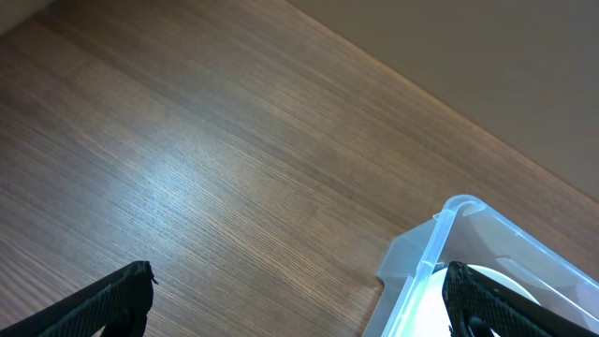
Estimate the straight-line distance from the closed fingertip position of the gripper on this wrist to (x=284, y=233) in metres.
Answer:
0.285

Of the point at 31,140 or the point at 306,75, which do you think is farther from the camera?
the point at 306,75

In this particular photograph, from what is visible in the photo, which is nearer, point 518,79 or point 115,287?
point 115,287

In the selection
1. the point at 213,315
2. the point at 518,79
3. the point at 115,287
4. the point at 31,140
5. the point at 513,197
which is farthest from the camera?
the point at 513,197

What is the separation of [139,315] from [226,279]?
10.68 inches

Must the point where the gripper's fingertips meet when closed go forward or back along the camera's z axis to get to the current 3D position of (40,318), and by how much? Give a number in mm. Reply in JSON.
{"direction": "back", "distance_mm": 35}

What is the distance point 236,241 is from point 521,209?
0.429 metres

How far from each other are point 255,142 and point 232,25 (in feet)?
0.665

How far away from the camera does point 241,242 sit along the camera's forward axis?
36.1 cm

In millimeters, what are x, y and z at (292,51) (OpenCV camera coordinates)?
(-13, -185, 478)

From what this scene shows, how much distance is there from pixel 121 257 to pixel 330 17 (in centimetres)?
45.2

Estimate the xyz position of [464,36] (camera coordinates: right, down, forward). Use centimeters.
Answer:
(21.8, -17.7, 40.1)

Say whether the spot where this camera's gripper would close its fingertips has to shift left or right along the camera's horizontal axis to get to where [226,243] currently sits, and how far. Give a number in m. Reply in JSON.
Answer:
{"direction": "left", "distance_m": 0.087}

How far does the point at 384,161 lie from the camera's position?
1.450 feet

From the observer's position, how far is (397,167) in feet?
1.452

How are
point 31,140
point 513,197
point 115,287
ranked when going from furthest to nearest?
1. point 513,197
2. point 31,140
3. point 115,287

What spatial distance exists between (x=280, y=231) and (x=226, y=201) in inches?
3.01

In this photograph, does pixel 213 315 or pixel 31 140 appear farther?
pixel 31 140

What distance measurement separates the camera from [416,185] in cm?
43.9

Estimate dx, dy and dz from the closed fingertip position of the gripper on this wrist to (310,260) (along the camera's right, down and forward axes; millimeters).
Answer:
(12, 78, 276)

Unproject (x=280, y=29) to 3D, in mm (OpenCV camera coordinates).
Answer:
(-33, -225, 489)

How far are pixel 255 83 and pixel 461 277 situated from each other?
0.406m

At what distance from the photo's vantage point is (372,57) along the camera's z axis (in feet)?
1.663

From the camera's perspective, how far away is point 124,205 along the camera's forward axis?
34.9cm

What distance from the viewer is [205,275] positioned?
341 mm

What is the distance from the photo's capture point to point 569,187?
49.7cm

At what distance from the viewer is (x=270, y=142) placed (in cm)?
41.5
